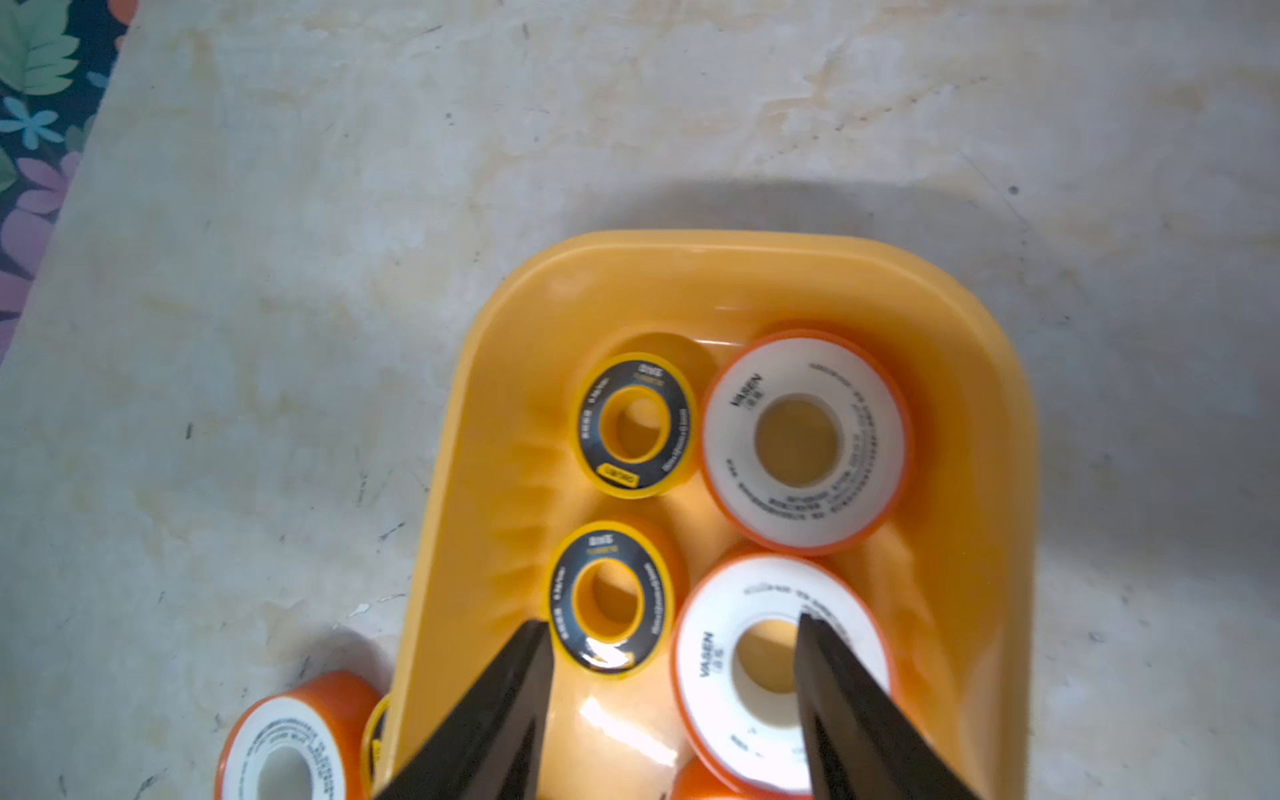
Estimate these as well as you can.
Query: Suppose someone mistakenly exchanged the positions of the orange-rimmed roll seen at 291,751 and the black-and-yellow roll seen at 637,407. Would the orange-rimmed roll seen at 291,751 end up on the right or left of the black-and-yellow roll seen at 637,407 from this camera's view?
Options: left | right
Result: right
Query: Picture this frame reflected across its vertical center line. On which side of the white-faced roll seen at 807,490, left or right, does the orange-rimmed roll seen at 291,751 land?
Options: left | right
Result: right
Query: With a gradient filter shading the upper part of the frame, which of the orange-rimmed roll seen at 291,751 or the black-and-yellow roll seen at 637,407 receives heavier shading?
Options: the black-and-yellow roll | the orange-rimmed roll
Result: the black-and-yellow roll
